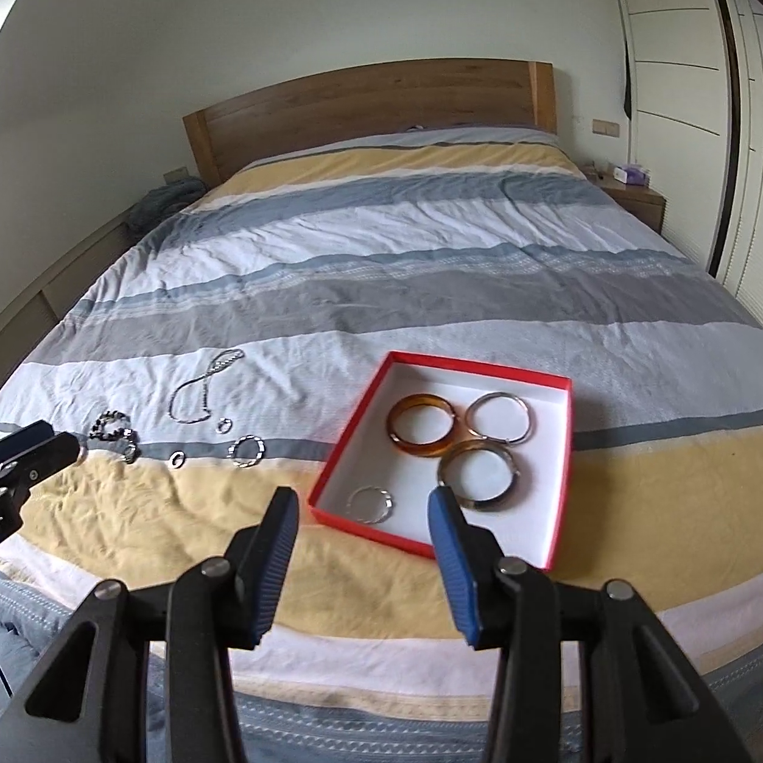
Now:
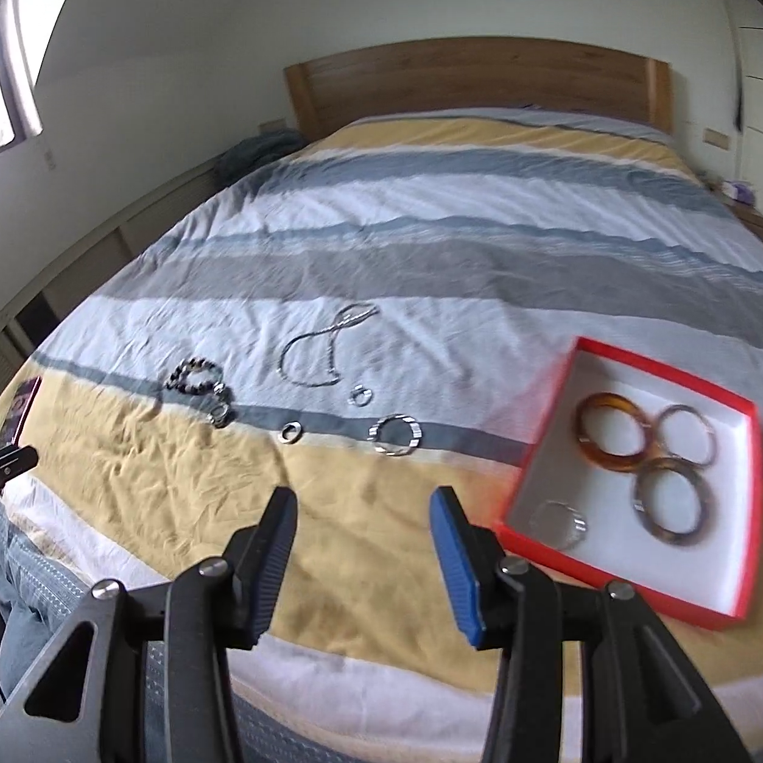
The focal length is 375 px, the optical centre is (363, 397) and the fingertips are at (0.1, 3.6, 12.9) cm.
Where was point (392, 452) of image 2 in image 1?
[244, 464]
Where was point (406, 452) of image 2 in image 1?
[253, 463]
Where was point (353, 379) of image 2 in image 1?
[219, 413]
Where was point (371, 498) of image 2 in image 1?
[228, 499]
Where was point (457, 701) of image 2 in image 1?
[294, 640]
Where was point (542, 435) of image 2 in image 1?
[347, 436]
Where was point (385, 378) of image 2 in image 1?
[241, 409]
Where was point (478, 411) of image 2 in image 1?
[308, 425]
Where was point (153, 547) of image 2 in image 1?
[91, 558]
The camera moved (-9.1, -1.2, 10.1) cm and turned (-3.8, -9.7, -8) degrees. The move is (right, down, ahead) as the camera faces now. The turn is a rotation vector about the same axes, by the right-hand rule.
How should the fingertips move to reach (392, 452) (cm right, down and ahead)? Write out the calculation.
Match in image 1: (244, 464)
Lens distortion: too large to triangulate
Estimated depth ≈ 29.6 cm
Right of the camera = (x − centre x) × depth / focal length = (392 − 363) × 29.6 / 375 = 2.3 cm
Down from the camera = (y − centre y) × depth / focal length = (452 − 397) × 29.6 / 375 = 4.3 cm
Offset = (right, down, depth) − fingertips = (2.3, 4.3, 29.6) − (0.1, 3.6, 12.9) = (2.2, 0.7, 16.7) cm
Would the fingertips close on that exact spot? no
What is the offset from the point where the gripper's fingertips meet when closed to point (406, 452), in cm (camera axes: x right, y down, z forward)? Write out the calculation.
Match in image 1: (253, 463)
Lens distortion: too large to triangulate
Estimated depth ≈ 29.3 cm
Right of the camera = (x − centre x) × depth / focal length = (406 − 363) × 29.3 / 375 = 3.4 cm
Down from the camera = (y − centre y) × depth / focal length = (452 − 397) × 29.3 / 375 = 4.3 cm
Offset = (right, down, depth) − fingertips = (3.4, 4.3, 29.3) − (0.1, 3.6, 12.9) = (3.3, 0.7, 16.4) cm
Would the fingertips close on that exact spot? no
